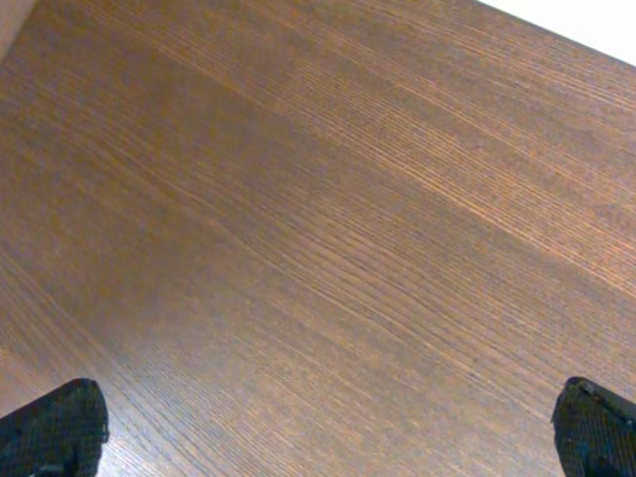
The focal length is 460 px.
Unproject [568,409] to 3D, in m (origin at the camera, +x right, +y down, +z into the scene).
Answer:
(0.050, 0.034, 0.089)

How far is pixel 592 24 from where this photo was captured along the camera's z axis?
320 millimetres

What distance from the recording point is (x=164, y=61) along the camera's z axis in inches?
15.62

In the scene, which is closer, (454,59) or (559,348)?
(559,348)

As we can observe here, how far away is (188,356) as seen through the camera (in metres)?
0.359

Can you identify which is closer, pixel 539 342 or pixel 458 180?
pixel 539 342

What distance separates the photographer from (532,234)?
1.050ft

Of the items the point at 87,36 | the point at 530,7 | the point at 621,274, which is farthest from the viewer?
the point at 87,36

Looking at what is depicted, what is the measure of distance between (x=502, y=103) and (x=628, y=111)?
8.6 centimetres

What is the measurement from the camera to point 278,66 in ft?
1.233

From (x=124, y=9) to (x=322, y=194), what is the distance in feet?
0.819

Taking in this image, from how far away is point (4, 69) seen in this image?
42.8 centimetres

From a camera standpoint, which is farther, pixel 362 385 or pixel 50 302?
pixel 50 302

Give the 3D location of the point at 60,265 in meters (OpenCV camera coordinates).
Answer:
(-0.214, 0.022, 0.390)

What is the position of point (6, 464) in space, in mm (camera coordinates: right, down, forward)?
(-46, 33, 69)

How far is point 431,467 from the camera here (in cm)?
31.4

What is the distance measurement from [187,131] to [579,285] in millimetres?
320

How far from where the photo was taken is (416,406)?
0.321 m

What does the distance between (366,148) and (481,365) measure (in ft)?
0.583

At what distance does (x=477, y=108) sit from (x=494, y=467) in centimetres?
25.4

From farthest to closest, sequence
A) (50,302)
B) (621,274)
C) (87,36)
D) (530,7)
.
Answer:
(87,36), (50,302), (530,7), (621,274)

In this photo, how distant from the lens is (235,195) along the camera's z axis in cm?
36.8

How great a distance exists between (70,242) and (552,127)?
391 millimetres
